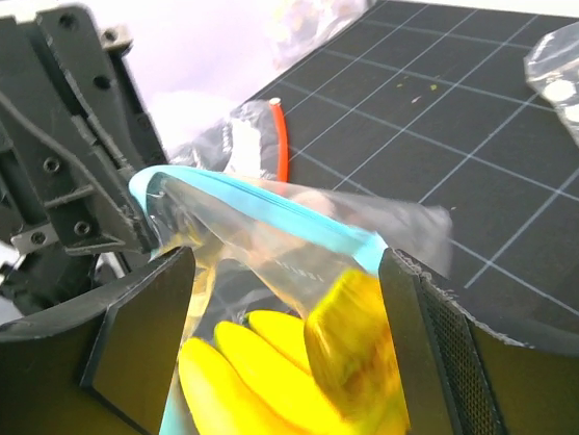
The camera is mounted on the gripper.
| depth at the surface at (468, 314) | 86 millimeters |
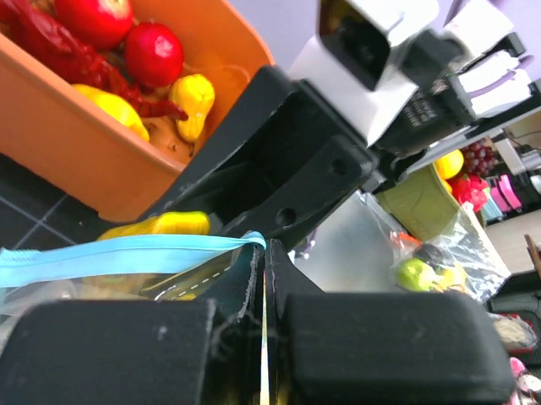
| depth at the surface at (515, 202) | 3815 millimeters |
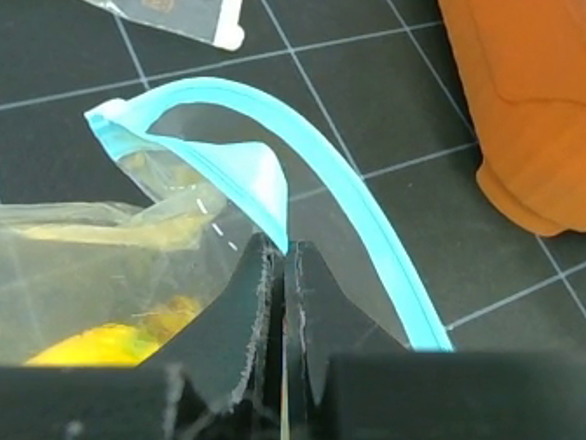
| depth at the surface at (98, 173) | 393 millimeters |
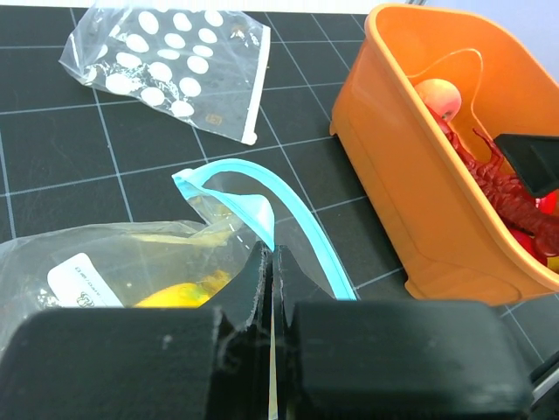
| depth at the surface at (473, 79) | 532 millimeters |
